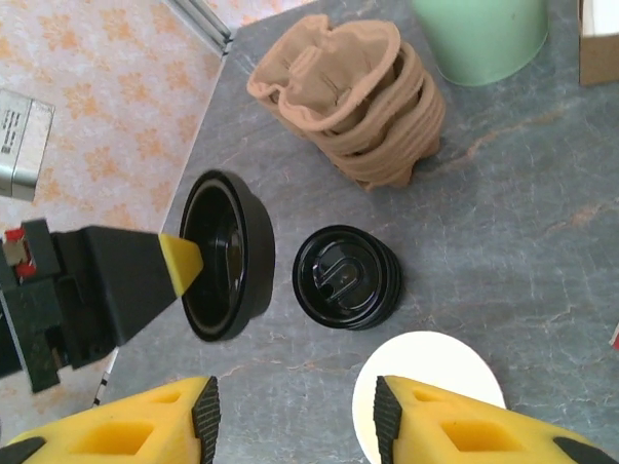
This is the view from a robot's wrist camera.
If the robot grabbed the black lid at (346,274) when it meant to grab the green paper cup, did it err to the right or left? Format: JSON -> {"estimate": "left"}
Is the green paper cup farther from the left or right edge of the photo? Format: JSON -> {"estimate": "left"}
